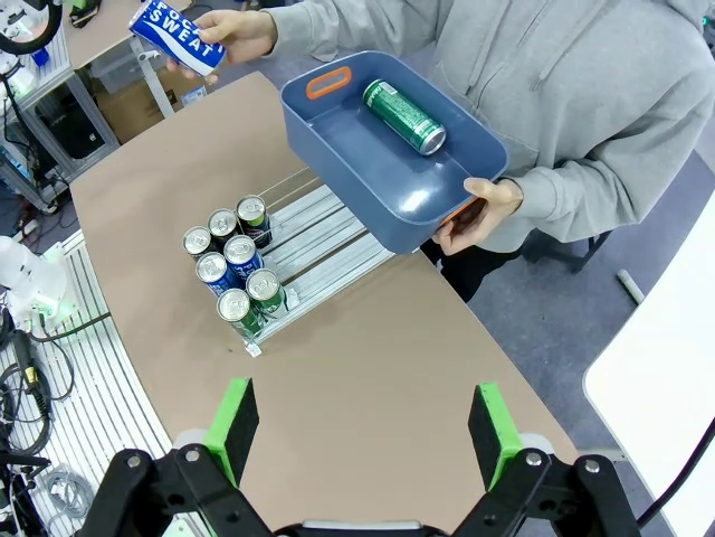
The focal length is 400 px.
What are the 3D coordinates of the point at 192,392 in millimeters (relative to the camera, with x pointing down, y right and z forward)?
(208, -300, 675)

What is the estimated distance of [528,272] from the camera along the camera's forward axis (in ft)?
5.768

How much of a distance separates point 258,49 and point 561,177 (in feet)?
1.575

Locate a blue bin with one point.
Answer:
(336, 147)

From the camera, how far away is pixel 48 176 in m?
1.614

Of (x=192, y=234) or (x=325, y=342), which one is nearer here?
(x=192, y=234)

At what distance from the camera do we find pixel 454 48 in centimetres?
56.3

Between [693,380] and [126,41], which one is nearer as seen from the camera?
[693,380]

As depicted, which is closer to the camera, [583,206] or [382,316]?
[583,206]

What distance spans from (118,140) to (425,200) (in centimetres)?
196.7

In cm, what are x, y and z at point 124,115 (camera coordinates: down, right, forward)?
(-83.5, -119.2, 170.8)

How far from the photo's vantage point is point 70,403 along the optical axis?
0.772 meters

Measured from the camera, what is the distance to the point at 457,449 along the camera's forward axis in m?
0.649

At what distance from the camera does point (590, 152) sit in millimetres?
529

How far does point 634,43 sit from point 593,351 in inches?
63.62

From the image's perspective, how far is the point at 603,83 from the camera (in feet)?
1.348

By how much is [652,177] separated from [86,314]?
1.196 m

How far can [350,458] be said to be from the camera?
0.642 meters
